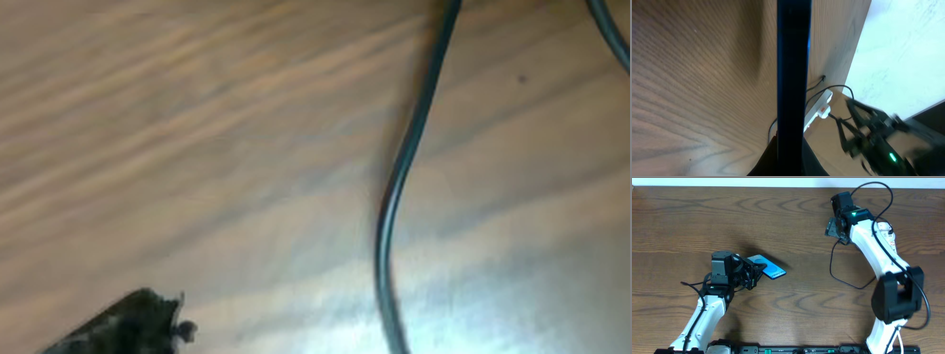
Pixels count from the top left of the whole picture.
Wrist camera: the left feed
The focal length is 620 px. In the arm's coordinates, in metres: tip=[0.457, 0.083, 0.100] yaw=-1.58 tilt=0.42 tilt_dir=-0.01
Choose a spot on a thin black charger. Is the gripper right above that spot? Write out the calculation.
Thin black charger: pixel (412, 158)
Where the gripper would land: (409, 209)
Offset right in the picture ≈ 0.001 m
Offset up in the picture ≈ 0.018 m
Picture right, in the arm's axes = (cos(yaw), sin(yaw)) = (cos(-1.58), sin(-1.58)) = (-0.009, -1.000)
Picture up, in the arm's axes = (-sin(yaw), cos(yaw)) = (1.000, -0.009)
Move = offset right * picture right + offset up * picture up = 0.001 * (-0.009, -1.000) + 0.018 * (1.000, -0.009) = (0.018, -0.001) m
Goal = tip + move = (0.457, 0.083) + (0.018, -0.001) = (0.475, 0.082) m
Distance to move = sqrt(0.018^2 + (-0.001)^2) = 0.018 m
Lined up (within 0.02 m)? 0.018 < 0.02, so yes
